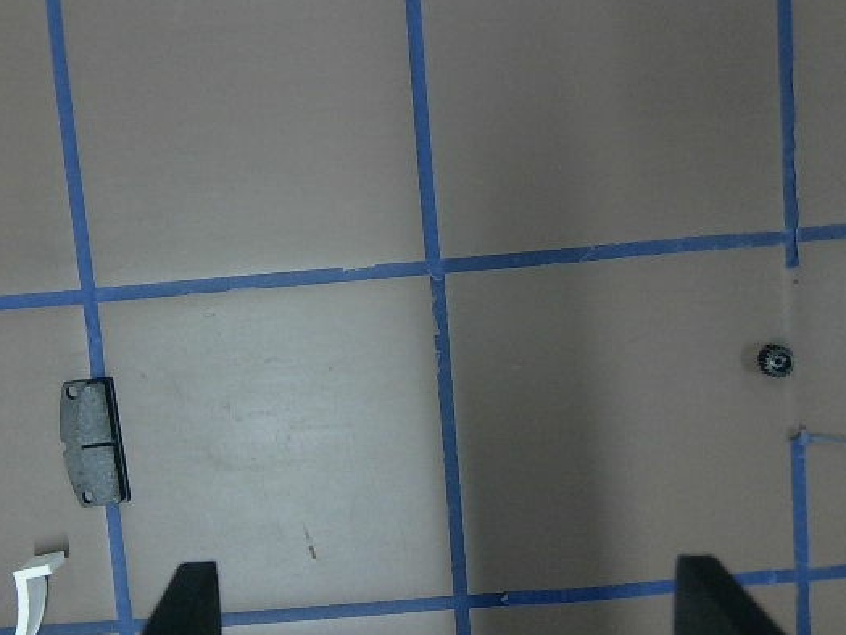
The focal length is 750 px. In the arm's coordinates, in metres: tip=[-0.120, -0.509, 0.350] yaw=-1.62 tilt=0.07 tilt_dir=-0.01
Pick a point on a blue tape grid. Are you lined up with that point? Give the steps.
Blue tape grid: at (435, 266)
Going straight down, the gripper lands at: (408, 367)
Gap right in the image ≈ 0.020 m
Gap up in the image ≈ 0.070 m
Image right, in the arm's axes = (cos(yaw), sin(yaw)) = (cos(-1.62), sin(-1.62)) = (-0.049, -0.999)
Image up, in the arm's axes = (-sin(yaw), cos(yaw)) = (0.999, -0.049)
Move = gap right · image right + gap up · image up = 0.020 · (-0.049, -0.999) + 0.070 · (0.999, -0.049) = (0.069, -0.023) m
Target = tip + move = (-0.120, -0.509) + (0.069, -0.023) = (-0.051, -0.532) m
Distance to move = √(0.069² + (-0.023)²) = 0.073 m
Lined up (within 0.02 m)? 0.073 ≥ 0.02, so no
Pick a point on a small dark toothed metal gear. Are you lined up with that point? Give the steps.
Small dark toothed metal gear: at (775, 363)
Going straight down, the gripper lands at: (408, 367)
Gap right in the image ≈ 0.252 m
Gap up in the image ≈ -0.001 m
Image right, in the arm's axes = (cos(yaw), sin(yaw)) = (cos(-1.62), sin(-1.62)) = (-0.049, -0.999)
Image up, in the arm's axes = (-sin(yaw), cos(yaw)) = (0.999, -0.049)
Move = gap right · image right + gap up · image up = 0.252 · (-0.049, -0.999) + (-0.001) · (0.999, -0.049) = (-0.013, -0.252) m
Target = tip + move = (-0.120, -0.509) + (-0.013, -0.252) = (-0.133, -0.761) m
Distance to move = √((-0.013)² + (-0.252)²) = 0.252 m
Lined up (within 0.02 m)? 0.252 ≥ 0.02, so no
